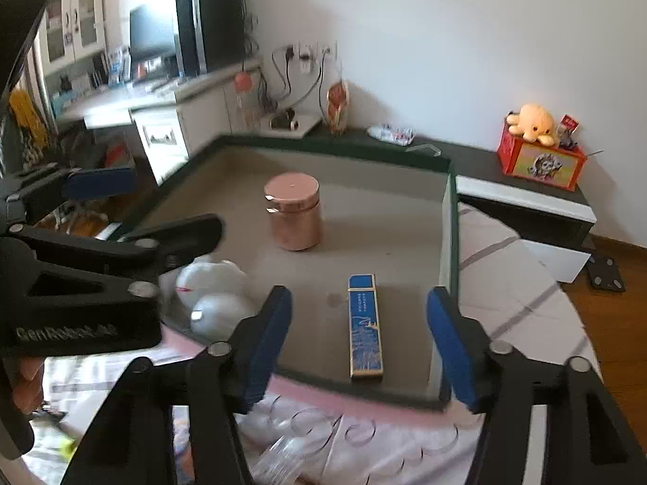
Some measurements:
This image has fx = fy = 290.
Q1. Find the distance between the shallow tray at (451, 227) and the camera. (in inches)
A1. It's roughly 8.3 inches from the lens.

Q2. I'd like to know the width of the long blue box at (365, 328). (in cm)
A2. roughly 1.9 centimeters

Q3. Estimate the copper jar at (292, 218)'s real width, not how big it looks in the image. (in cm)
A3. 4.5 centimeters or so.

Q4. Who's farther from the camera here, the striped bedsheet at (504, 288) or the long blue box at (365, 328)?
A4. The more distant is the striped bedsheet.

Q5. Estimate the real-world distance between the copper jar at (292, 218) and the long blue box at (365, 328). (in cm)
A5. Estimated: 10.6 centimeters.

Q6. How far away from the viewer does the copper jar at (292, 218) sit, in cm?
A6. Looks like 23.1 centimeters.

